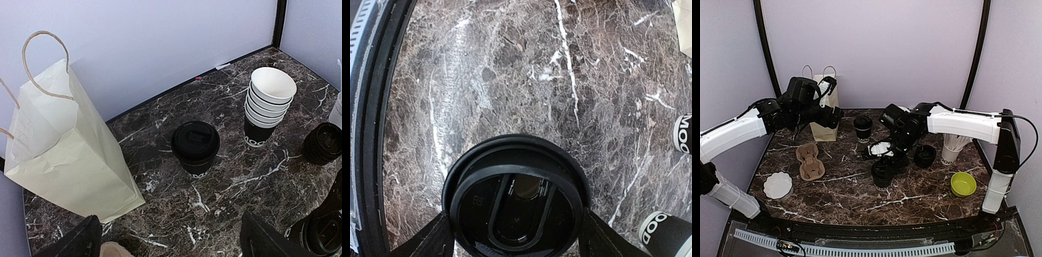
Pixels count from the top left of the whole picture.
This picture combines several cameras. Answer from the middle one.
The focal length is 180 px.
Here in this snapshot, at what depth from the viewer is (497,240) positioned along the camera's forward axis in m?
0.085

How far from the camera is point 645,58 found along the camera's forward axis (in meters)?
0.207

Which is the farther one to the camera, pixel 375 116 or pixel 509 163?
pixel 375 116

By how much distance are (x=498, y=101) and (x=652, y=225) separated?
285 millimetres

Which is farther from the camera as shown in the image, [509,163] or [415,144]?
[415,144]

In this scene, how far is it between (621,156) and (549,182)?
17.9cm

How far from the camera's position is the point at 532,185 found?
86 mm

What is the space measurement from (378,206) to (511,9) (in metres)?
0.331

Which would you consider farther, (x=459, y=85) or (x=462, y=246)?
(x=459, y=85)

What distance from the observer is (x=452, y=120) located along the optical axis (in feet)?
0.662

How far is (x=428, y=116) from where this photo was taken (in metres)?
0.200

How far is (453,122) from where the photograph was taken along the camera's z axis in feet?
0.662

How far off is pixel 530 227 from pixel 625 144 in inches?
7.34

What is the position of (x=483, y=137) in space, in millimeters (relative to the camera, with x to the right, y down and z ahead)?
(-37, 10, 204)

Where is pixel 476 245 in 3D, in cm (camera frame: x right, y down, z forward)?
(-2.2, 6.6, 8.8)

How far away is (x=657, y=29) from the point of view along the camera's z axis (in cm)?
20.6

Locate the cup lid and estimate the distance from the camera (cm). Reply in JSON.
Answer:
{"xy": [515, 209], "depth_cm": 8.8}

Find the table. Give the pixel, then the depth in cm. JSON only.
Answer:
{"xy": [510, 69], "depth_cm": 20.2}

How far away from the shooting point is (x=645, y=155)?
21.3 cm
